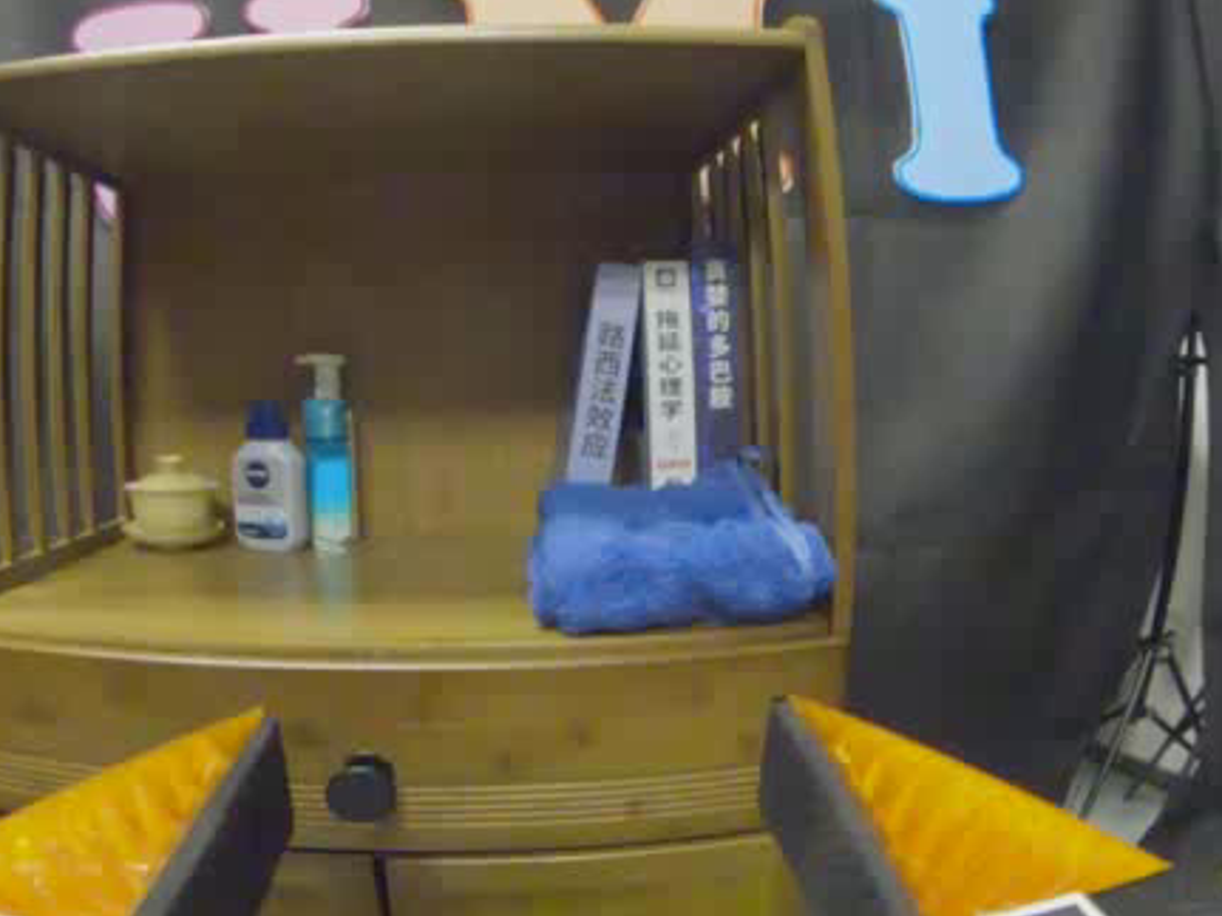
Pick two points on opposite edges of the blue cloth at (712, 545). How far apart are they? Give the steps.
Real size ≈ 18.0 cm
Opposite edges: (529, 559), (820, 538)
Apparent size = √((820 − 529)² + (559 − 538)²) = 292 px
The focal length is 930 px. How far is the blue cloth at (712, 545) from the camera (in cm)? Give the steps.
Depth = focal length × real size ÷ apparent size = 930 × 18.0 ÷ 292 = 57.3 cm
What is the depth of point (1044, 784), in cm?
114.1
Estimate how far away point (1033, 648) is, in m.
1.100
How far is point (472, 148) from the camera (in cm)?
81.7
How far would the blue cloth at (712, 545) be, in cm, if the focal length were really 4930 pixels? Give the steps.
Depth = focal length × real size ÷ apparent size = 4930 × 18.0 ÷ 292 = 303.9 cm
